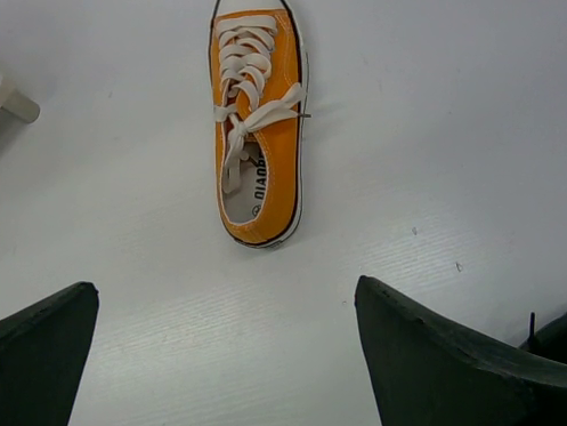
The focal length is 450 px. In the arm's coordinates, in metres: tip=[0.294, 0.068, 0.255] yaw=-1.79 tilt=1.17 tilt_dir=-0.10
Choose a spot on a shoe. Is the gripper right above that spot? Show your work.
Shoe: pixel (257, 57)
Going straight down, the gripper lands at: (313, 330)
Offset right in the image ~ -0.025 m
Offset up in the image ~ 0.211 m
Image right, in the arm's axes = (cos(yaw), sin(yaw)) = (cos(-1.79), sin(-1.79)) = (-0.217, -0.976)
Image up, in the arm's axes = (-sin(yaw), cos(yaw)) = (0.976, -0.217)
Move = offset right * image right + offset up * image up = -0.025 * (-0.217, -0.976) + 0.211 * (0.976, -0.217) = (0.211, -0.021) m
Goal = tip + move = (0.294, 0.068) + (0.211, -0.021) = (0.505, 0.047) m
Length of the move = sqrt(0.211**2 + (-0.021)**2) = 0.212 m
Lined up (within 0.02 m)? 0.212 >= 0.02, so no
